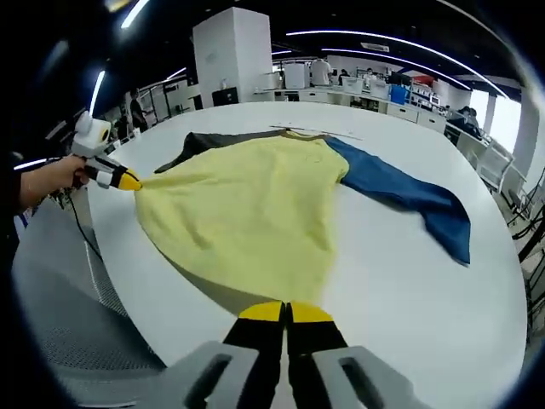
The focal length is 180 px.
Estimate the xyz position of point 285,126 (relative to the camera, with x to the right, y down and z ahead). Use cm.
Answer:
(1.3, -28.9, 51.3)

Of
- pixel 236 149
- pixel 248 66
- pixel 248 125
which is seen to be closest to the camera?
pixel 236 149

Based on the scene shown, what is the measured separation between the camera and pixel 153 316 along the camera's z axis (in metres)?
0.13

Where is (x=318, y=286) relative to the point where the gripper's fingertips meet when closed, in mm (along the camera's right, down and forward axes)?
(21, 5, 19)

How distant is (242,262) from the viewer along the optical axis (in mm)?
171

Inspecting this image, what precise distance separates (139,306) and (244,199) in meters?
0.20

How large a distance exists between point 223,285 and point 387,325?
0.499ft

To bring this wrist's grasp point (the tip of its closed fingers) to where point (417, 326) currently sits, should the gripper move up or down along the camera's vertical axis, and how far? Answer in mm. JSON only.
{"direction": "down", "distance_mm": 42}

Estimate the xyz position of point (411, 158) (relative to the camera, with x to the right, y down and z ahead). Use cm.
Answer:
(31.9, -14.6, 33.9)

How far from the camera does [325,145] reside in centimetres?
36.8

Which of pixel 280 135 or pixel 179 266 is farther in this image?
pixel 280 135

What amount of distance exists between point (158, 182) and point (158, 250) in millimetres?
155

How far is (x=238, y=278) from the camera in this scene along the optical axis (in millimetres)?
157

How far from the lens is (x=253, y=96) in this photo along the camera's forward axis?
7.852 feet

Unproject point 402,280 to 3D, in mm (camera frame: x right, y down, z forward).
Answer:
(120, 62, 141)

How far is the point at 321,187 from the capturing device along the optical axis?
0.24 m

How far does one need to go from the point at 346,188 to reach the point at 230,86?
2.91 m

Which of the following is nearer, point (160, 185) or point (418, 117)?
point (160, 185)

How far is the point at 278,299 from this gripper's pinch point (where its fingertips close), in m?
0.02

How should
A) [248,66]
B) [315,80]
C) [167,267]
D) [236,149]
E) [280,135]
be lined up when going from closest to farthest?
[167,267] → [236,149] → [280,135] → [248,66] → [315,80]

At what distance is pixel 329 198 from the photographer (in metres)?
0.23

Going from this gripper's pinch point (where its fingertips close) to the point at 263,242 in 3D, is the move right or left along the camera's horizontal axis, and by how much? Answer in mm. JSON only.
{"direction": "left", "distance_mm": 31}

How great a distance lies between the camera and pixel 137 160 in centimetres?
49.7

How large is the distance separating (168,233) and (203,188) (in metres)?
0.10

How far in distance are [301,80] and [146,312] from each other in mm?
2623

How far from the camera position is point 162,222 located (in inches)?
8.57

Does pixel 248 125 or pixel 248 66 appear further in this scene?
pixel 248 66
